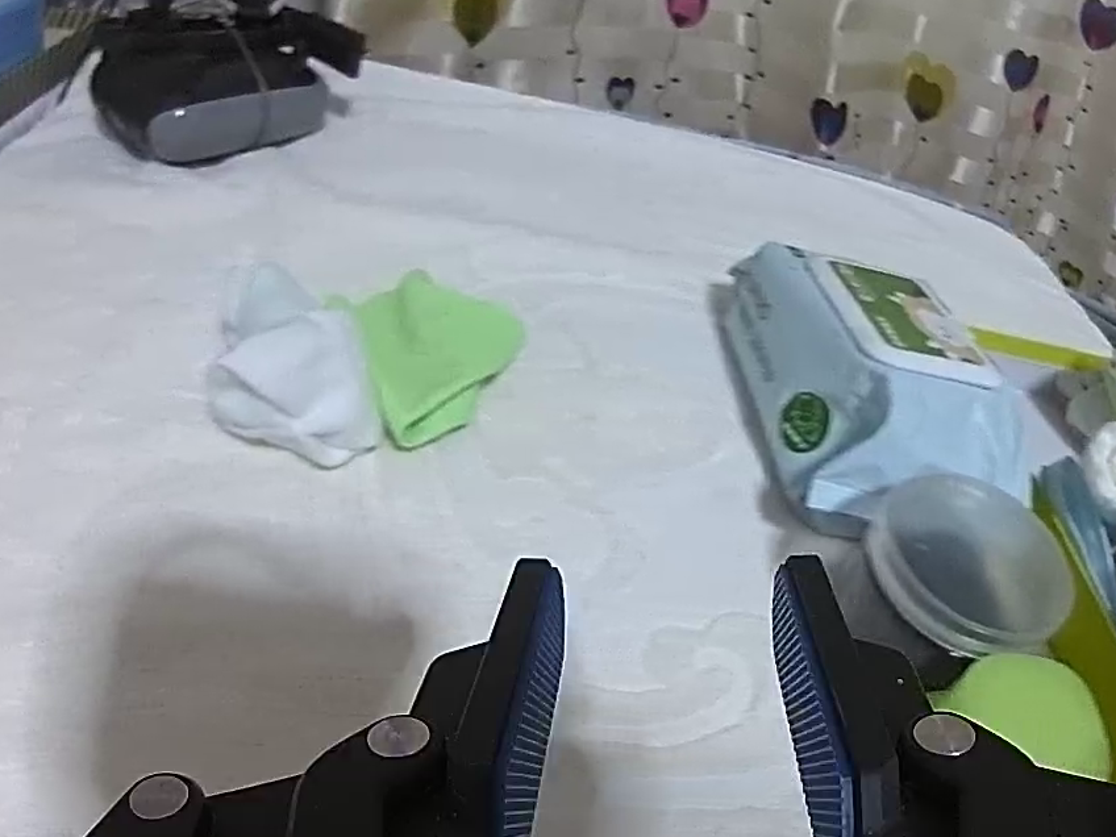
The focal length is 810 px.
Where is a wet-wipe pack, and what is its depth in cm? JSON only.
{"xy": [873, 387], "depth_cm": 28.0}
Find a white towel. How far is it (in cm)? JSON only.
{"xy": [287, 382], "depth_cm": 23.2}
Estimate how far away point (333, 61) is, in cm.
43.7
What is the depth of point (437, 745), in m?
0.08
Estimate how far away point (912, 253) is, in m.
0.55
